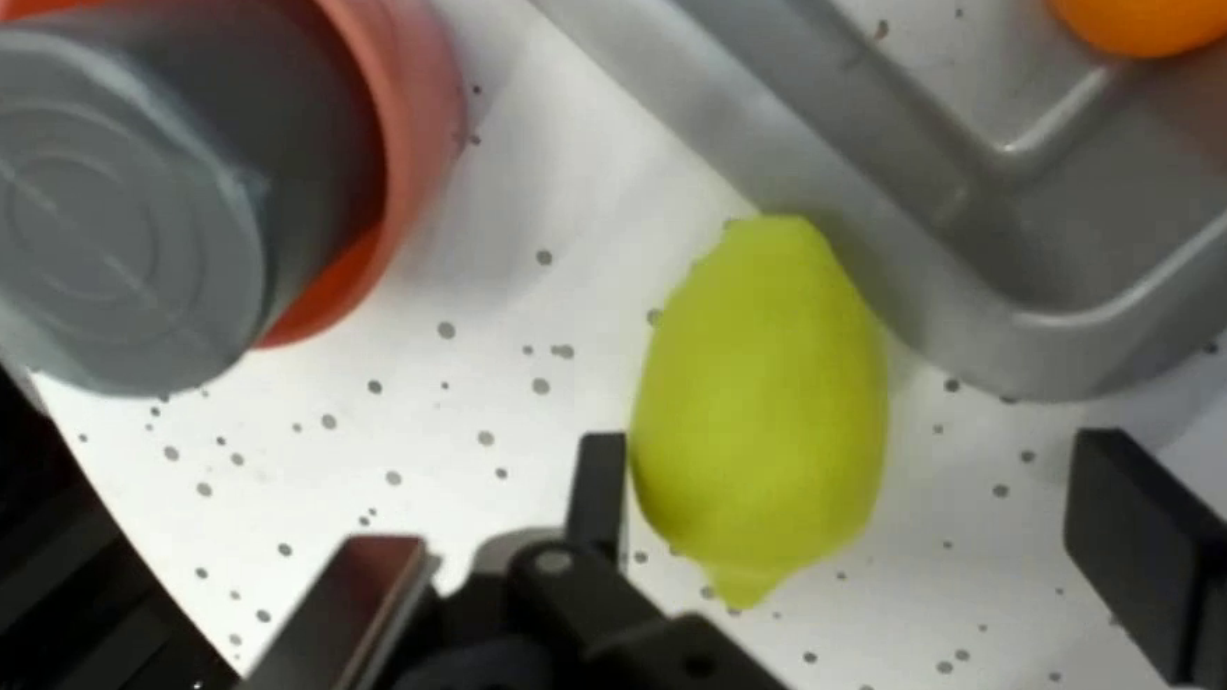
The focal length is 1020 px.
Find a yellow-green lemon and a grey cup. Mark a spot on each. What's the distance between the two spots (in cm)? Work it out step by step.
Yellow-green lemon: at (762, 400), depth ~ 14.1 cm
Grey cup: at (87, 197), depth ~ 10.9 cm
Offset in the image plane ~ 7.7 cm
Depth offset = 14.1 - 10.9 = 3.2 cm
Straight-line distance = sqrt(offset in the image plane**2 + depth offset**2) = sqrt(7.7**2 + 3.2**2) = 8.3 cm
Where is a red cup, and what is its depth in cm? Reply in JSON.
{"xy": [407, 99], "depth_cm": 13.2}
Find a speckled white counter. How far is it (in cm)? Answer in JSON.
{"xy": [351, 478], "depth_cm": 20.1}
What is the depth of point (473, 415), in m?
0.191
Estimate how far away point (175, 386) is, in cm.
12.0
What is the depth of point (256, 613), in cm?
21.9
